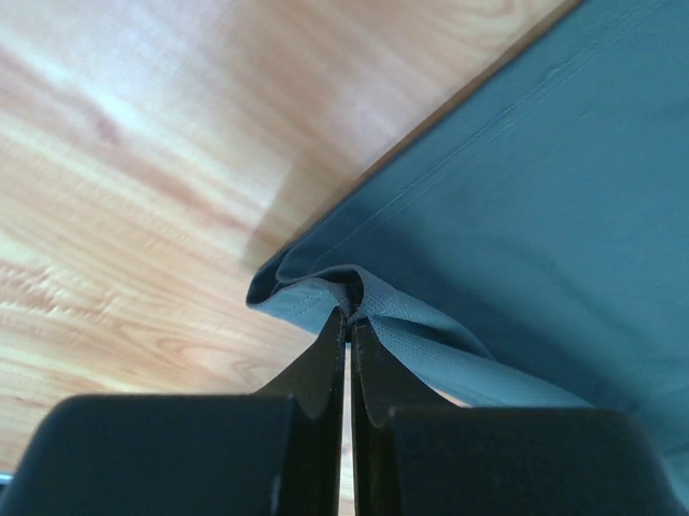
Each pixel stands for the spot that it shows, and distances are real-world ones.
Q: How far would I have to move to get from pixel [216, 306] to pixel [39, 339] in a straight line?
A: 86 mm.
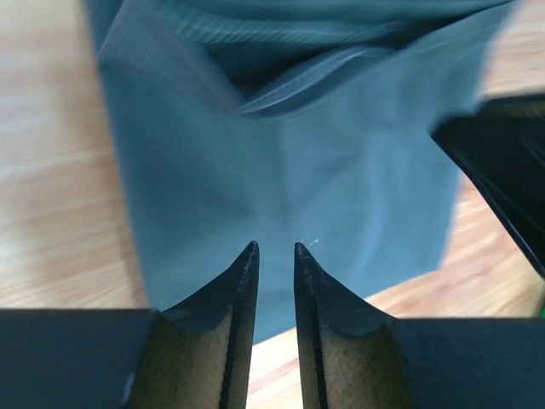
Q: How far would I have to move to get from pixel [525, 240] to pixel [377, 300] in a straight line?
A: 157 mm.
